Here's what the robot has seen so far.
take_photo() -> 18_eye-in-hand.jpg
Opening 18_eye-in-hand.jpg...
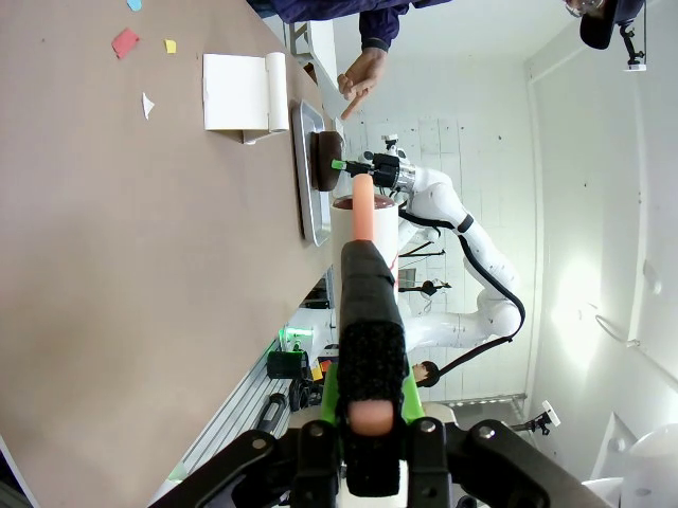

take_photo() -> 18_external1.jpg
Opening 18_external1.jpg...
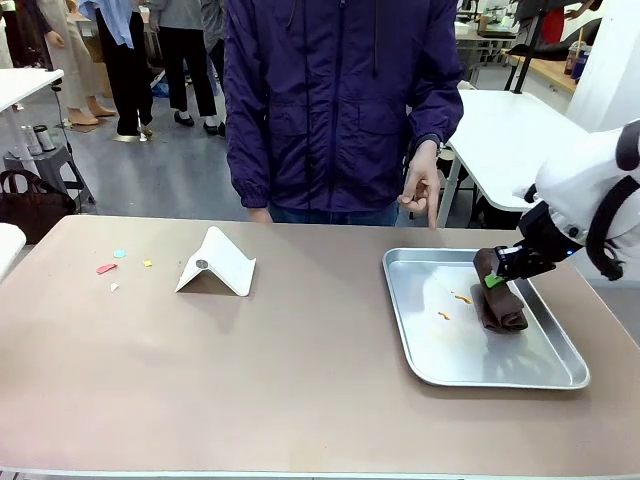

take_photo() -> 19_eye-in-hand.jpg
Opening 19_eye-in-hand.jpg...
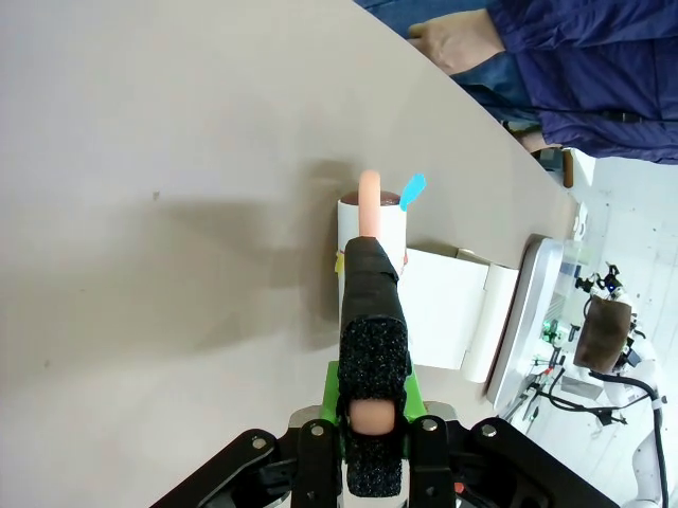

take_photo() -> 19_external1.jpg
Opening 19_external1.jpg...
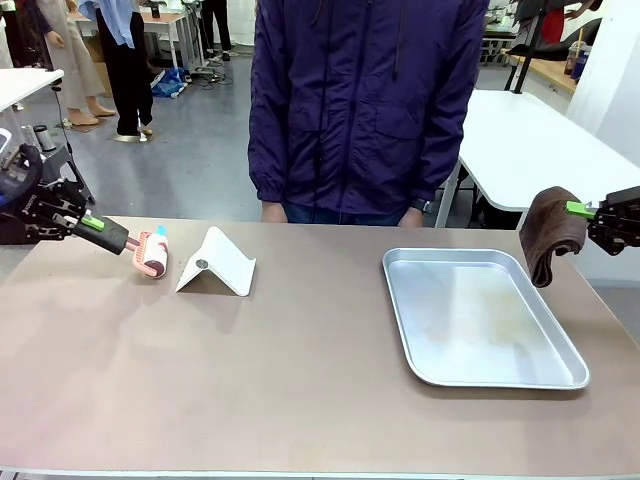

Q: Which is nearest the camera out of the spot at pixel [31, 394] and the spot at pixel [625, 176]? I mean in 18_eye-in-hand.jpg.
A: The spot at pixel [31, 394]
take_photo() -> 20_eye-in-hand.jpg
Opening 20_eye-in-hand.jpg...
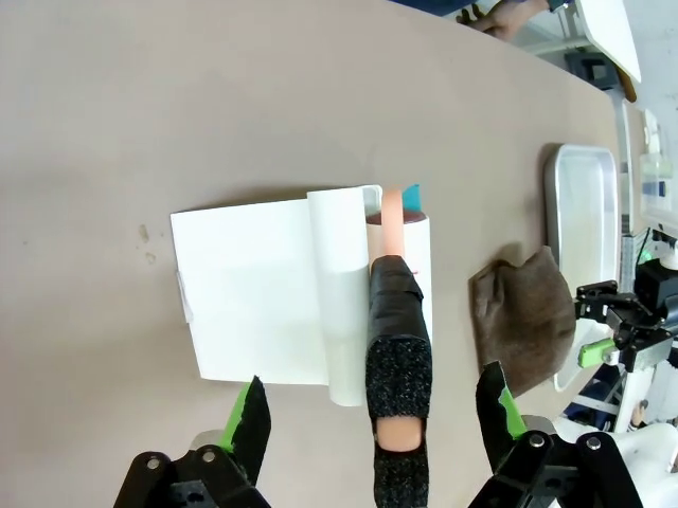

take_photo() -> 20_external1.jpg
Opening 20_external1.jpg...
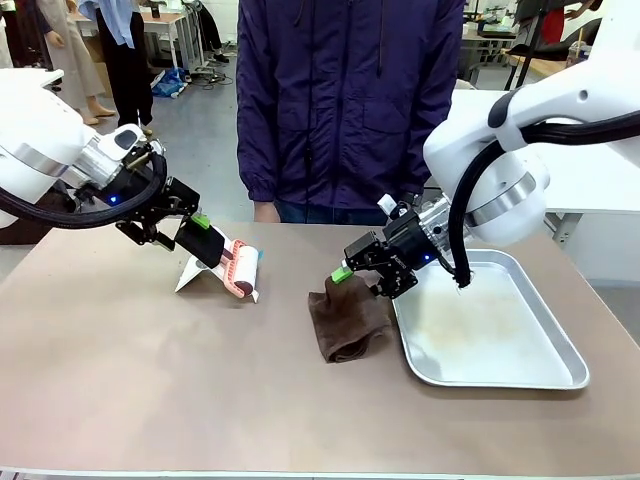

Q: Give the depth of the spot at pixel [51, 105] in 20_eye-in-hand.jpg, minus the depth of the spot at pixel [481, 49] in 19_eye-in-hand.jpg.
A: -0.25 meters
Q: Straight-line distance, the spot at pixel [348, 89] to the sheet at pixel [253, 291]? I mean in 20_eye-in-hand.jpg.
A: Around 0.16 meters
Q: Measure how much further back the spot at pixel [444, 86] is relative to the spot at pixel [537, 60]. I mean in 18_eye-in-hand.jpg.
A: Around 0.52 meters
